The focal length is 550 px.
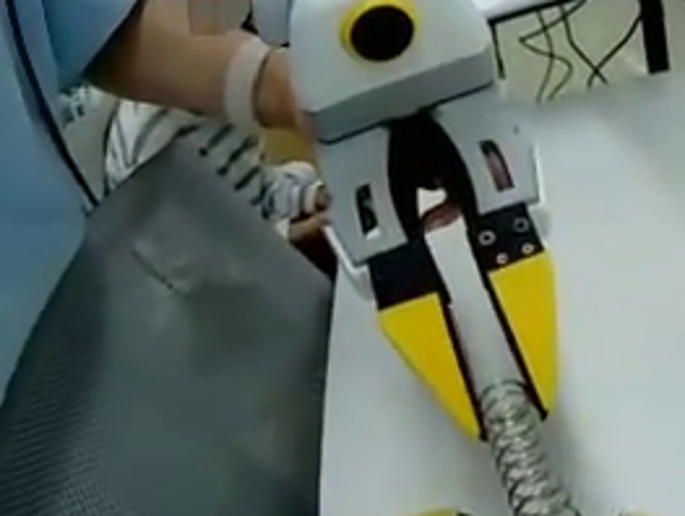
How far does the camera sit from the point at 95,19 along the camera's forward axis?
1.035 feet

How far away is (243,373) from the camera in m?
0.344

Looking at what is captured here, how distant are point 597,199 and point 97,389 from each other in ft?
1.220

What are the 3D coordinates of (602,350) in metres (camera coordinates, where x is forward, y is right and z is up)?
(0.276, 0.142, -0.052)

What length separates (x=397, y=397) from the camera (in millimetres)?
317

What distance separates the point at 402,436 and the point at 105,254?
20.6 cm

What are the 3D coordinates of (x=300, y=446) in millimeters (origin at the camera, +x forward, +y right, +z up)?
(335, -31, -116)

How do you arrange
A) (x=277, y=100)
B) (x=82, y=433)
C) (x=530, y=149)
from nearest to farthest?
(x=530, y=149) → (x=82, y=433) → (x=277, y=100)

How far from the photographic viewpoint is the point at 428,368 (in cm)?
16.2

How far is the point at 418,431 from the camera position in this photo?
291 mm

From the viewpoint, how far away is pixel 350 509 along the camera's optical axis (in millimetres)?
267

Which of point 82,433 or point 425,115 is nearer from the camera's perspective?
point 425,115

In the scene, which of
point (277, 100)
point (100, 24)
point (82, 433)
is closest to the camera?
point (82, 433)

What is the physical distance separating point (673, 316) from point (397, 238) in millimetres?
191

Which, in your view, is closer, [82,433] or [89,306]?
[82,433]

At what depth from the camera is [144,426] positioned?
272 millimetres

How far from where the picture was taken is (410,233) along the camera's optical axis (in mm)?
192

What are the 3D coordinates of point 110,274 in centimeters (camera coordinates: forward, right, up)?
(31.2, -14.2, -0.8)

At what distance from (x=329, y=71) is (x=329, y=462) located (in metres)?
0.209

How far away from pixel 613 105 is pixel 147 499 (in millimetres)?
552

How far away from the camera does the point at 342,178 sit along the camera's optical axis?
213 mm

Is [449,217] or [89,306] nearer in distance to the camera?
[449,217]

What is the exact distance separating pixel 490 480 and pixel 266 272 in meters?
0.228
